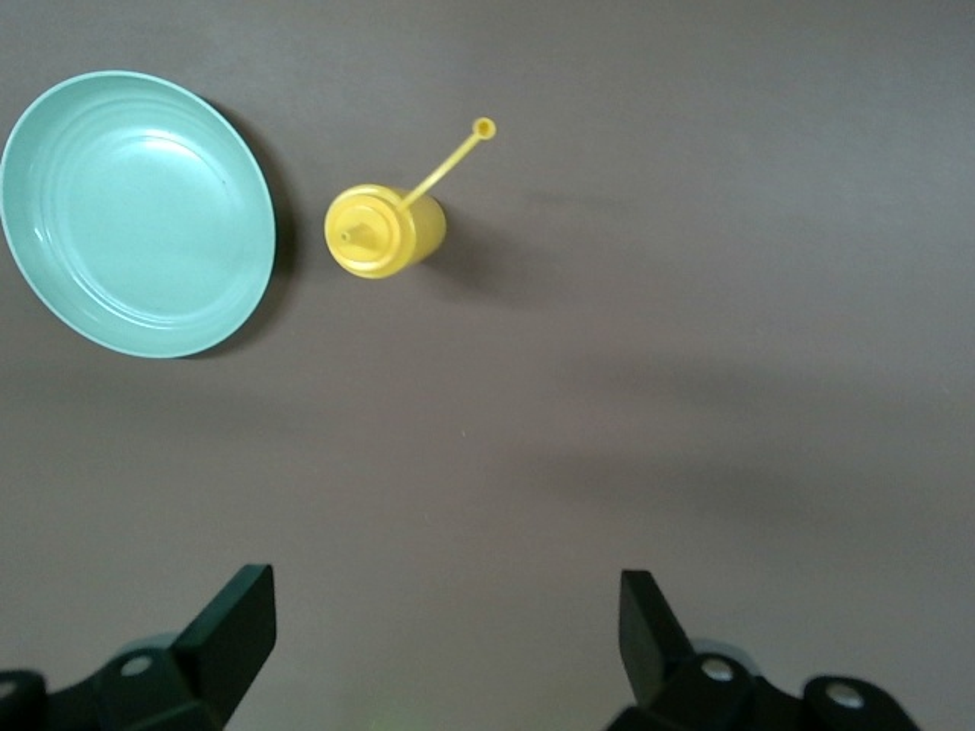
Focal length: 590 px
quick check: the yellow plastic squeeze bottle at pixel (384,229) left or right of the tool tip For the yellow plastic squeeze bottle at pixel (384,229), it's left.
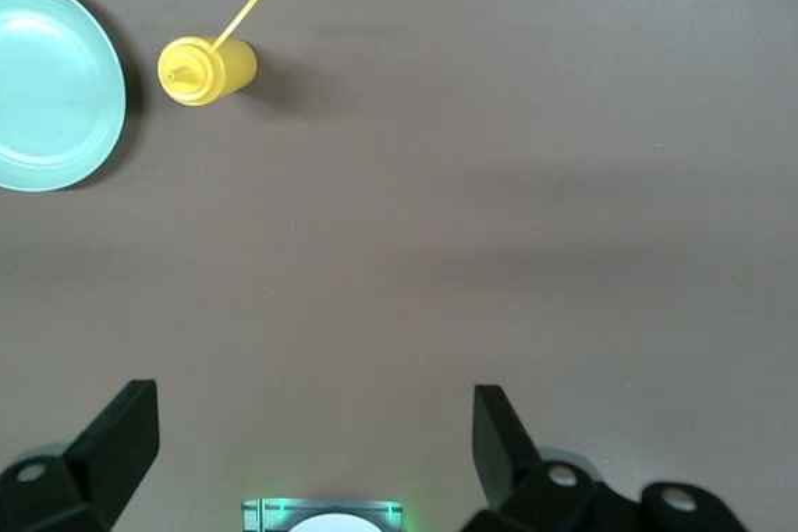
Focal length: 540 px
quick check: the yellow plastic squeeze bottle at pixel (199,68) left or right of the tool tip For the yellow plastic squeeze bottle at pixel (199,68), it's left.
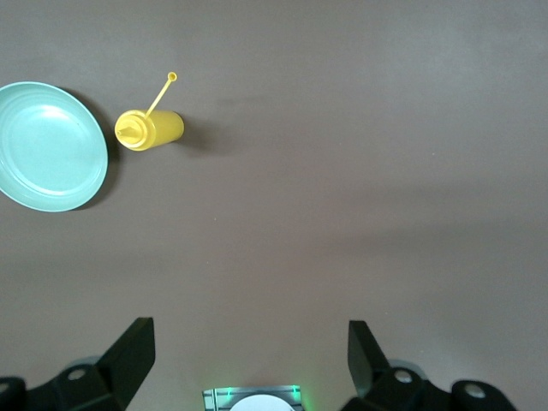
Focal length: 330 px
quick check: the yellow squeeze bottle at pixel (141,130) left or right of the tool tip For the yellow squeeze bottle at pixel (141,130), it's left.
